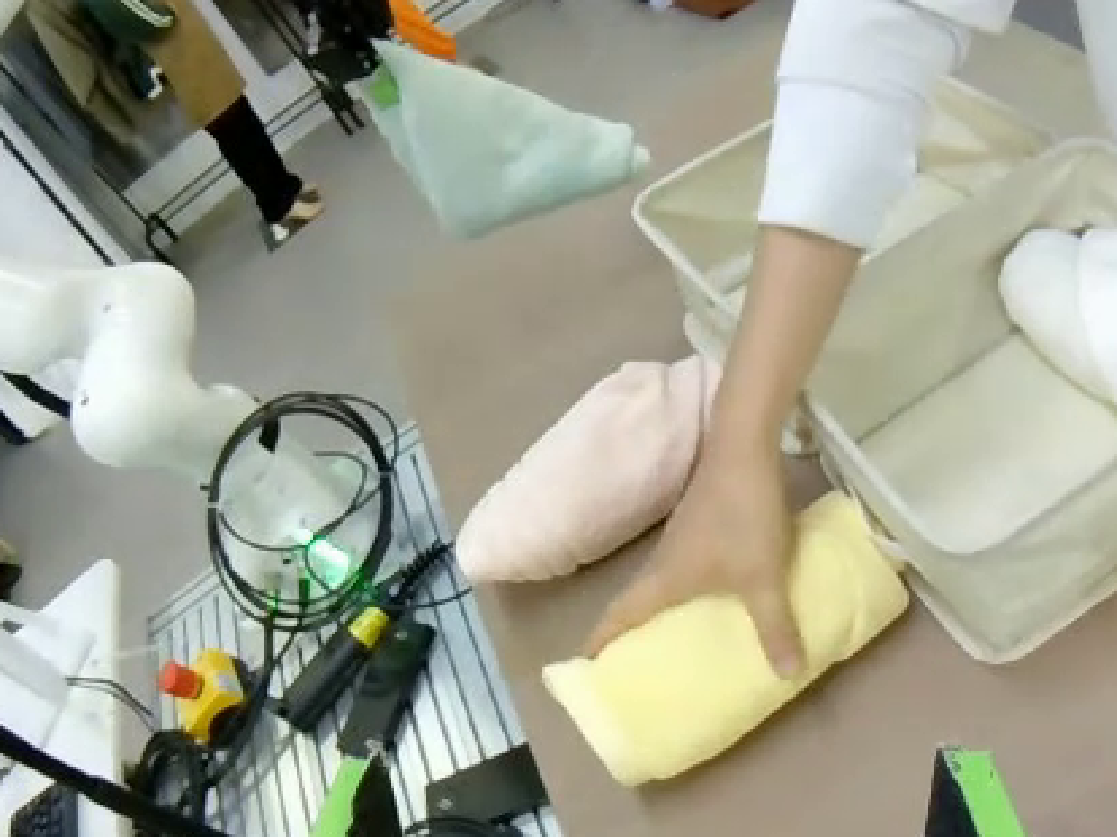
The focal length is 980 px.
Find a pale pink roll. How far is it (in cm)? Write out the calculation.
Position in the image: (603, 476)
Endpoints: (499, 581), (715, 365)
Size in pixels = sqrt((715 - 499)^2 + (581 - 365)^2) = 305 px
True size: about 22.5 cm
Depth = focal length * true size / size in pixels = 980 * 22.5 / 305 = 72.3 cm
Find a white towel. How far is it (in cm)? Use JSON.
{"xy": [1094, 301], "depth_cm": 58.9}
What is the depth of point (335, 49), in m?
0.664
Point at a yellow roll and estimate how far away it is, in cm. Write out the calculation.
Position in the image: (681, 687)
Endpoints: (586, 739), (883, 556)
Size in pixels = sqrt((883 - 586)^2 + (739 - 556)^2) = 349 px
True size: about 20.8 cm
Depth = focal length * true size / size in pixels = 980 * 20.8 / 349 = 58.4 cm
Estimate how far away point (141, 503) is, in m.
2.978
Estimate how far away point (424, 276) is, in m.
1.110
